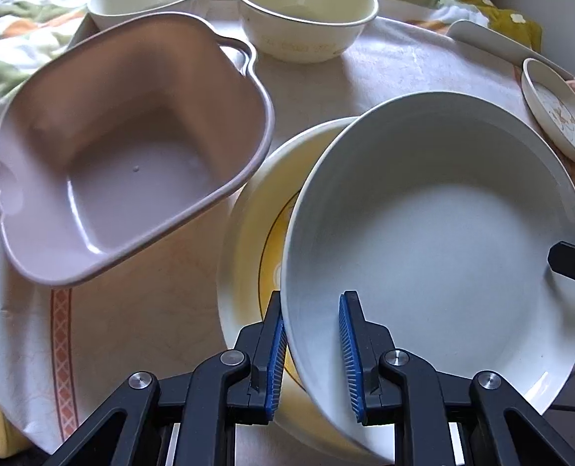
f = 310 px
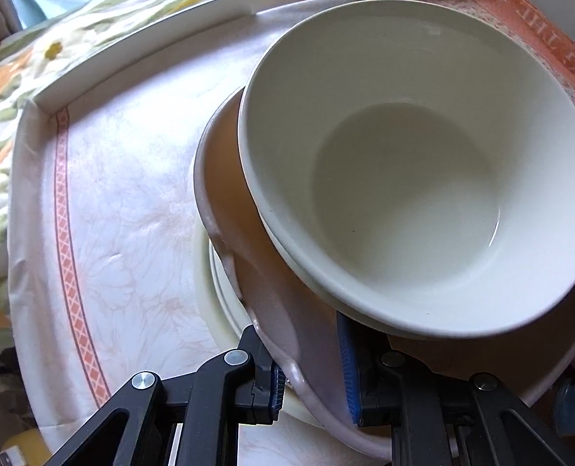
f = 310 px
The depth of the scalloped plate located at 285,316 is 9 centimetres.
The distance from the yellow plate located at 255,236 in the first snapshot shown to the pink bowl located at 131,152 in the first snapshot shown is 11 centimetres.
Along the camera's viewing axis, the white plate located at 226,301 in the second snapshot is 14 centimetres out.
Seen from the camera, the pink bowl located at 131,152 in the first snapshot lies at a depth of 18 centimetres.
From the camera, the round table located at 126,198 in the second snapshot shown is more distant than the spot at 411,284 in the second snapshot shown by 10 centimetres.
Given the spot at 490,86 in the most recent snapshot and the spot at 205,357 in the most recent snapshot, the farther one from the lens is the spot at 205,357 in the most recent snapshot.
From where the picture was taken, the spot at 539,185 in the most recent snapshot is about 9 centimetres away.
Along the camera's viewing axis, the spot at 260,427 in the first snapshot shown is 14 centimetres out.
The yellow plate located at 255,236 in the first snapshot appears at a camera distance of 16 centimetres.
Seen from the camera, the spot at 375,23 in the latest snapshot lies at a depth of 10 centimetres.
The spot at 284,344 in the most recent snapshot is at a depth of 8 centimetres.
